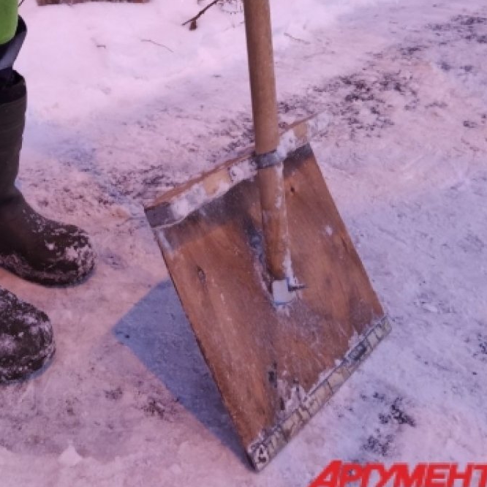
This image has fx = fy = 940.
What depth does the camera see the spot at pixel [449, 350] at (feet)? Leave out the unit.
4.2
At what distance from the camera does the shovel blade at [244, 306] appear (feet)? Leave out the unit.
3.8
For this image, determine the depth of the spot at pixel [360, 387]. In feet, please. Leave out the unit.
4.0
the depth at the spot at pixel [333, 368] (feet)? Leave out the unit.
4.0
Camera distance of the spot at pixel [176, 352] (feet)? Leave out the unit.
4.2
